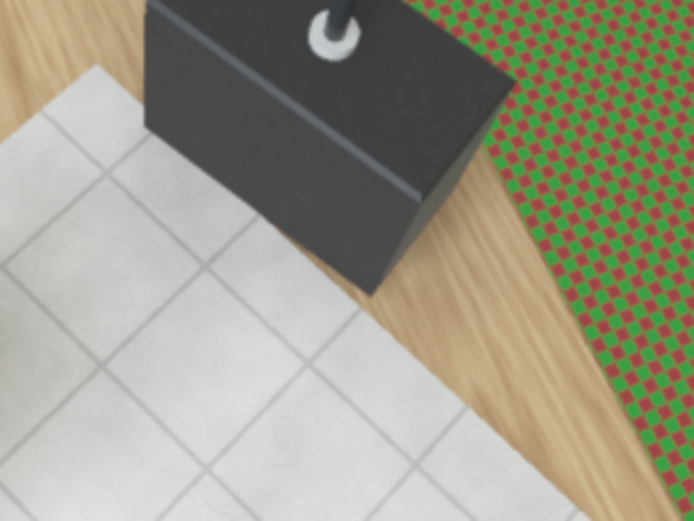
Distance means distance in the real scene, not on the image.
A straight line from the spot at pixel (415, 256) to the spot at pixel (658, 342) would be 33.0in long.
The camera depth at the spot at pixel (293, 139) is 17.9in.
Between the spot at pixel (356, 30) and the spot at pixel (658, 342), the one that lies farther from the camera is the spot at pixel (658, 342).
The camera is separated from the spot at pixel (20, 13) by 21.6in.
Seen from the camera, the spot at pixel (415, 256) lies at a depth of 21.2in.
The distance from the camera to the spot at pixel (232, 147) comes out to 19.5in.
